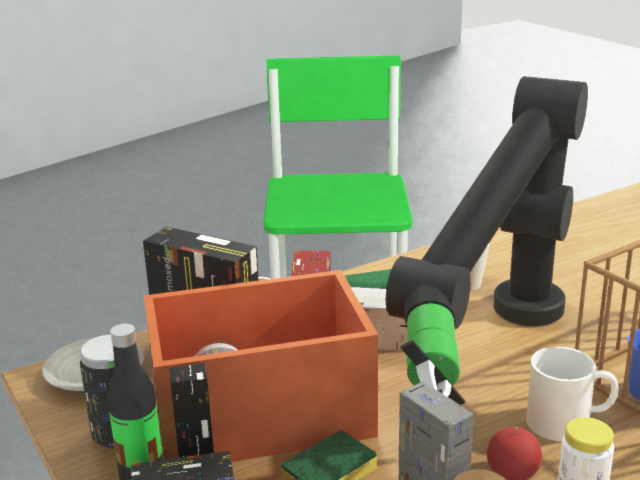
Does the gap between the lens and the jar at pixel x=586, y=450 exceed 2 meters? True or false?
False.

depth from camera for the bottle at pixel x=131, y=405
Estimated at 1.15 meters.

Can you estimate how far the sponge at pixel x=331, y=460 is from the mug at pixel x=560, y=394?
0.33 meters or so.

Is the mug at pixel x=560, y=394 set back farther from the camera than pixel x=552, y=294? True or false?
False.

Between the sponge at pixel x=331, y=460 and pixel x=493, y=29, which is further from where the shot was taken?
Pixel x=493, y=29 is more distant.

